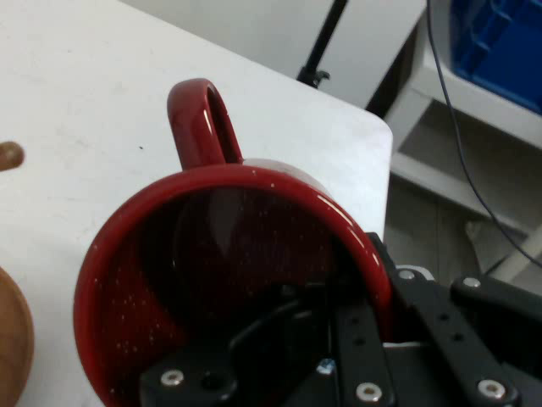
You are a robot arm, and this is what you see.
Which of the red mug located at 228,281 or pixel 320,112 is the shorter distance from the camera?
The red mug located at 228,281

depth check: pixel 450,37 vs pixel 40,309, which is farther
Pixel 450,37

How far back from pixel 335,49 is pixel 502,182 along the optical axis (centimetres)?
Around 35.4 cm

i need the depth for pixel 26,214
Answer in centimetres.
Around 35.0 cm

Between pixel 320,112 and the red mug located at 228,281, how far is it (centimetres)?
Around 37.7 cm

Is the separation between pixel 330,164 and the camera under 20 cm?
No

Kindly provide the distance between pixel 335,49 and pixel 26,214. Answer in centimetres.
Around 71.1 cm

